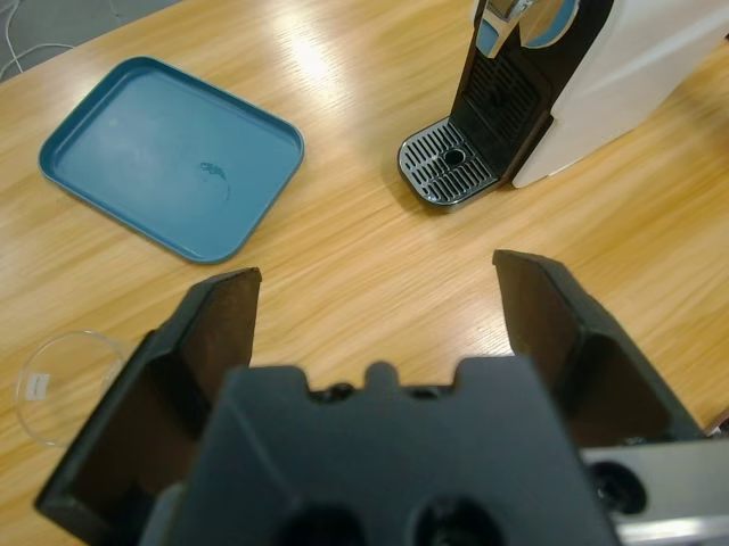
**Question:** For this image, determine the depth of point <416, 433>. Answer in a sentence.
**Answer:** In camera coordinates, point <416, 433> has a depth of 4.8 cm.

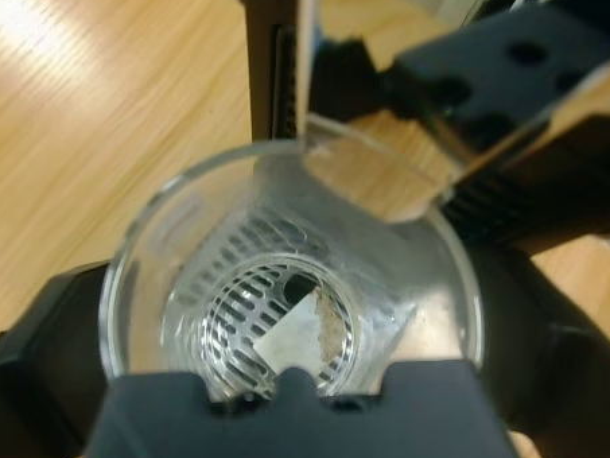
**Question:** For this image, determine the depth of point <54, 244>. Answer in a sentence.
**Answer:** In camera coordinates, point <54, 244> has a depth of 17.6 cm.

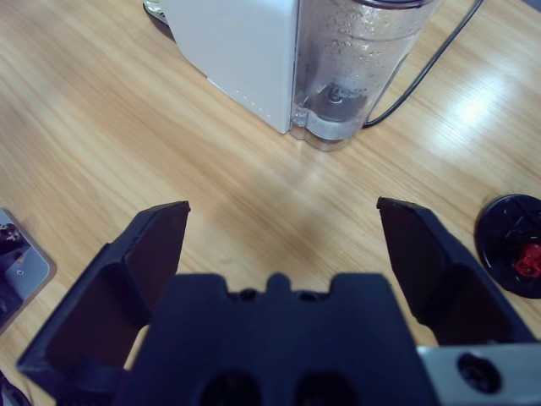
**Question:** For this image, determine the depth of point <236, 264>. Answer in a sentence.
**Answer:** In camera coordinates, point <236, 264> has a depth of 25.8 cm.

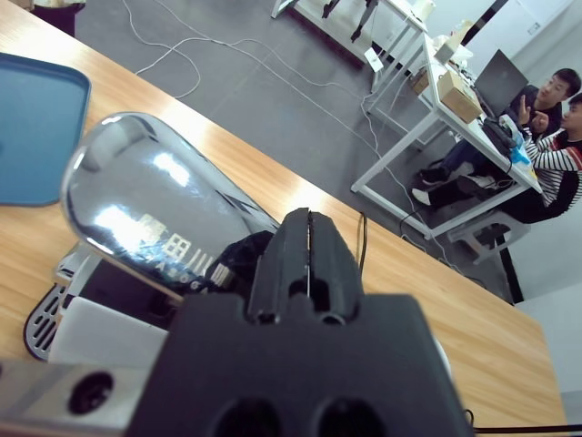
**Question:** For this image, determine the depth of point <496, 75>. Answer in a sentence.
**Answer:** In camera coordinates, point <496, 75> has a depth of 170.5 cm.

